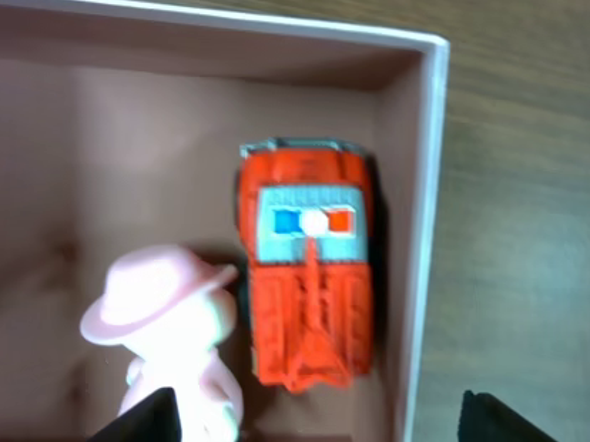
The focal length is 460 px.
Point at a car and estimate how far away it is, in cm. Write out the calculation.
Pixel: (302, 183)
Edge pixels: (248, 268), (369, 260)
Apparent size = √((369 - 248)² + (268 - 260)²) = 121 px
Real size ≈ 4.5 cm
Depth = focal length · real size / apparent size = 460 · 4.5 / 121 = 17.1 cm
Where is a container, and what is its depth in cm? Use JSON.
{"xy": [74, 106], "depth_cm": 21.6}
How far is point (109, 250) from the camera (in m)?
0.23
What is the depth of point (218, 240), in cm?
23.4
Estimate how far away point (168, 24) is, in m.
0.14
